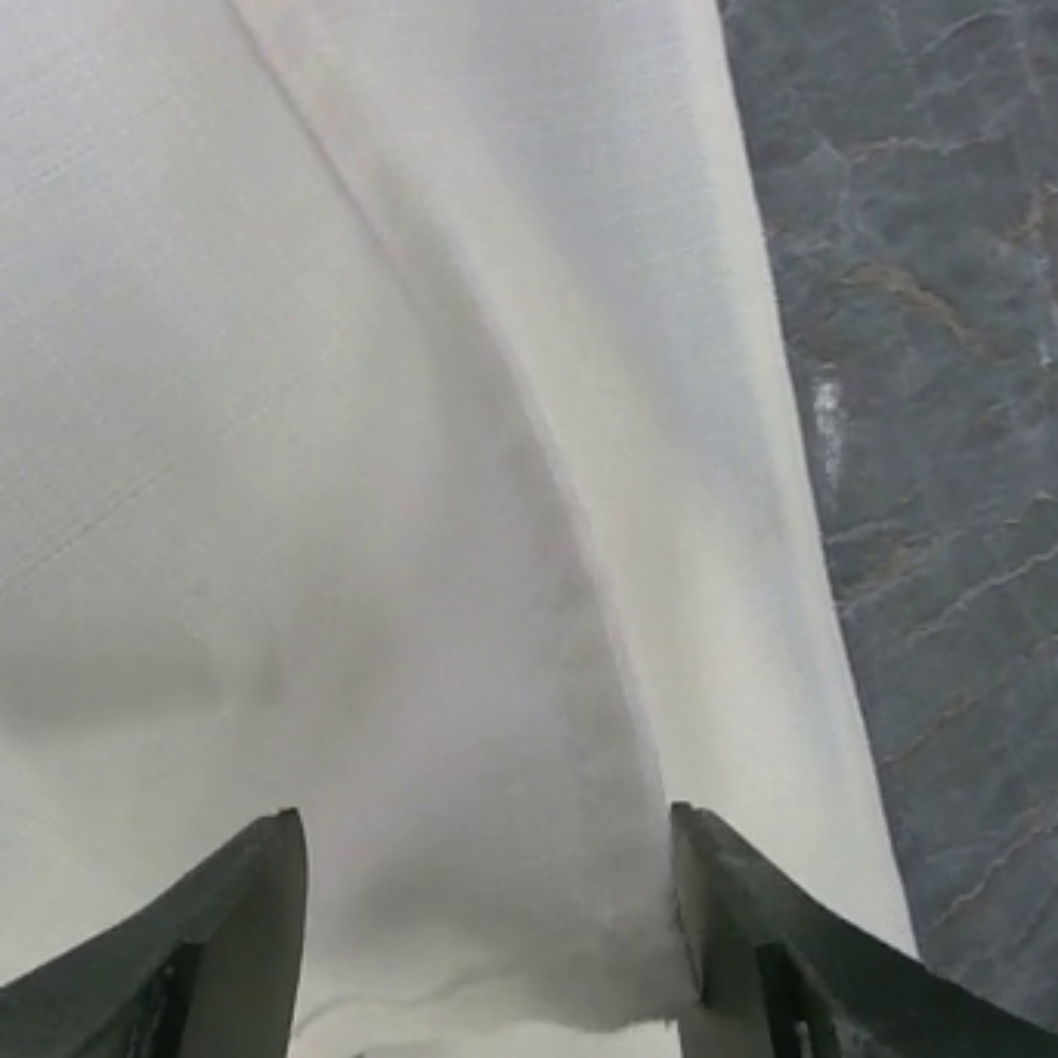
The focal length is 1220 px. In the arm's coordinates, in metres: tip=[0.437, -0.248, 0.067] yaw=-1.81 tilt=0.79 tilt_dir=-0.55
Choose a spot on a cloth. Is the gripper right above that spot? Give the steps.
Cloth: pixel (146, 400)
Going straight down, the gripper lands at: (413, 781)
Error right in the picture ≈ -0.037 m
Error up in the picture ≈ 0.057 m
Picture right, in the arm's axes = (cos(yaw), sin(yaw)) = (cos(-1.81), sin(-1.81)) = (-0.237, -0.972)
Picture up, in the arm's axes = (-sin(yaw), cos(yaw)) = (0.972, -0.237)
Move = error right × picture right + error up × picture up = -0.037 × (-0.237, -0.972) + 0.057 × (0.972, -0.237) = (0.064, 0.022) m
Target = tip + move = (0.437, -0.248) + (0.064, 0.022) = (0.501, -0.226) m
Distance to move = √(0.064² + 0.022²) = 0.068 m
Lined up (within 0.02 m)? 0.068 ≥ 0.02, so no
